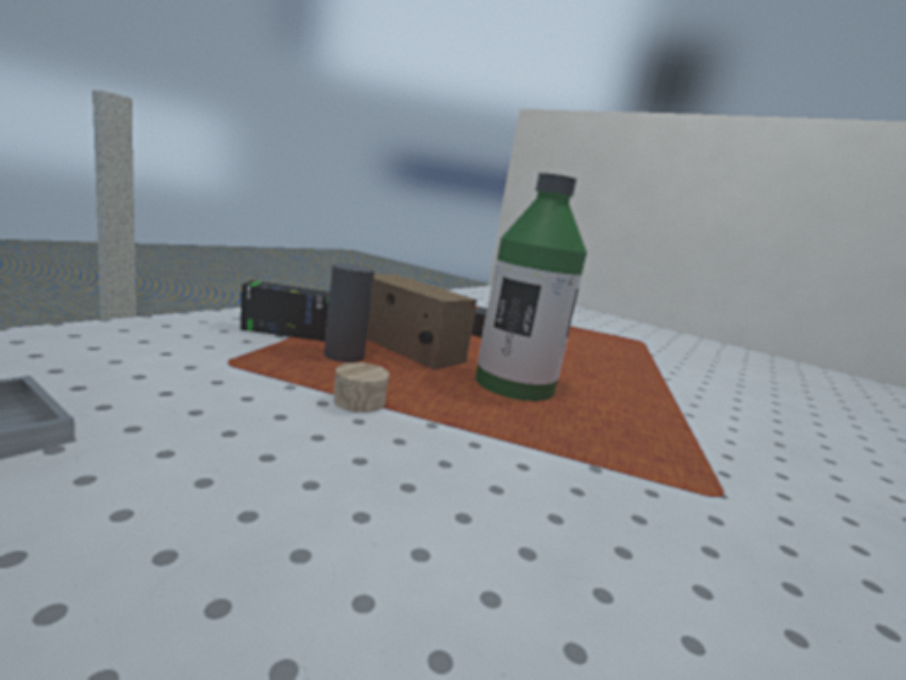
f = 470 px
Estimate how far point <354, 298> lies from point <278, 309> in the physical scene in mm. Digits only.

91

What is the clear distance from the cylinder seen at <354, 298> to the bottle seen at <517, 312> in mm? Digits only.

97

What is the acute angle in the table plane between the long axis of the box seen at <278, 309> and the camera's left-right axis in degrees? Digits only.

3

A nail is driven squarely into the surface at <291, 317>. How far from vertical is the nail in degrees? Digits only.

90

